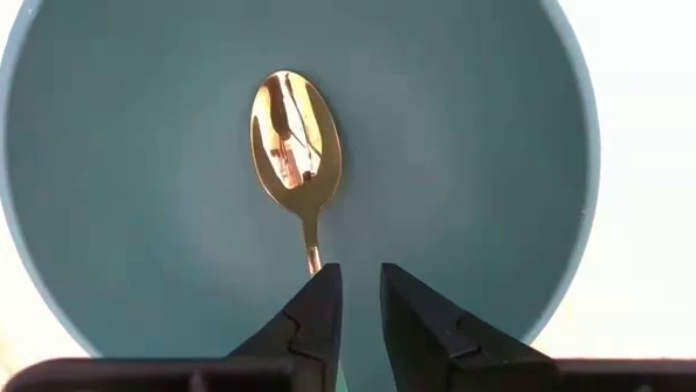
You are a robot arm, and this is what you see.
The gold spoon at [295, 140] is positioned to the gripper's left.
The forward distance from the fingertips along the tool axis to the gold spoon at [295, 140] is 5.9 cm.
